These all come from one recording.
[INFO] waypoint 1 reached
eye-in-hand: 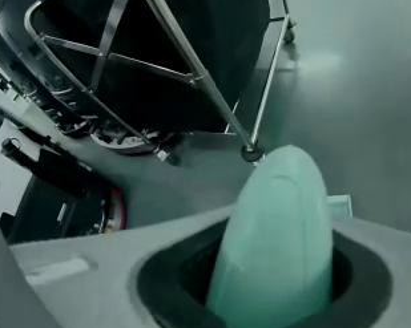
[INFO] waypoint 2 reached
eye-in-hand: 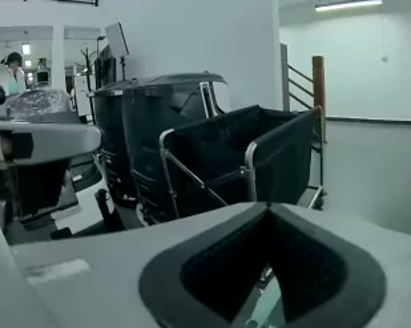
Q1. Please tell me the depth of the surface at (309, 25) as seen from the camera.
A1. Approx. 304.3 centimetres.

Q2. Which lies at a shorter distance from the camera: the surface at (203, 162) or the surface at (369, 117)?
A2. The surface at (203, 162).

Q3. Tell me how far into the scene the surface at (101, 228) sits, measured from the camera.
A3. Approx. 97.8 centimetres.

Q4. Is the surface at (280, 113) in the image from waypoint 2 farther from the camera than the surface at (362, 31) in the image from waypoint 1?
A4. Yes.

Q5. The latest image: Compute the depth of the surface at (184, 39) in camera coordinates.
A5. Approx. 177.4 centimetres.

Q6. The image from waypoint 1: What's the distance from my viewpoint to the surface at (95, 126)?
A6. Approx. 106.7 centimetres.

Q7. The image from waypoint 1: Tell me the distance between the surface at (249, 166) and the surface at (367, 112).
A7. Approx. 55.1 centimetres.

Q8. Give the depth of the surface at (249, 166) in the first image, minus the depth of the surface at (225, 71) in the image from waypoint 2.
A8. -73.6 centimetres.

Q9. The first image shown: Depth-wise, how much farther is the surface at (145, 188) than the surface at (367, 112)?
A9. Approx. 40.6 centimetres.

